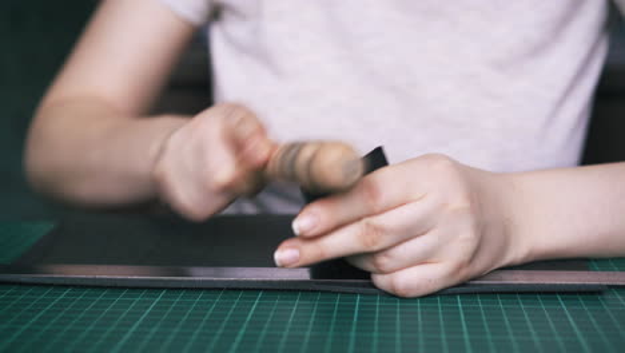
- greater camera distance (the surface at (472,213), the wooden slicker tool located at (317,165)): The surface at (472,213).
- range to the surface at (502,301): 0.867 m.
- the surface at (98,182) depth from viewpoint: 1.035 m.
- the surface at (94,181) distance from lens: 1.041 m.
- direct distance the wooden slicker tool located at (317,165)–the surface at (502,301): 0.254 m.
